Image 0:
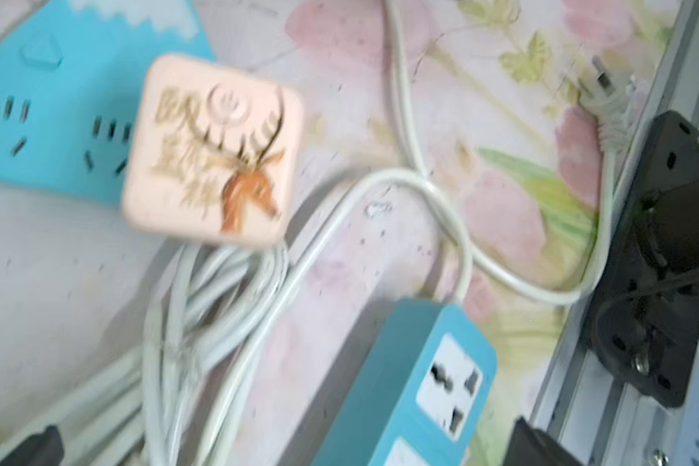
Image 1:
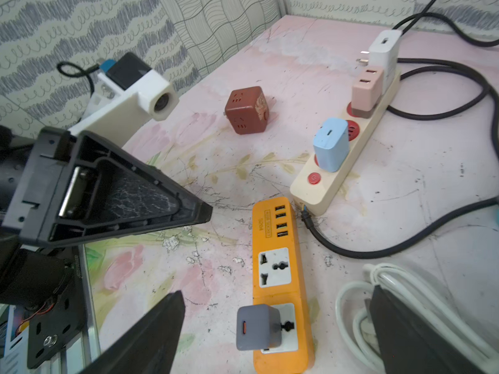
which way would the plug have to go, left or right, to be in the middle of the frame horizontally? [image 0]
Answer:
right
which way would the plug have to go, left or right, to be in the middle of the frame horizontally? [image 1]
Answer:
left
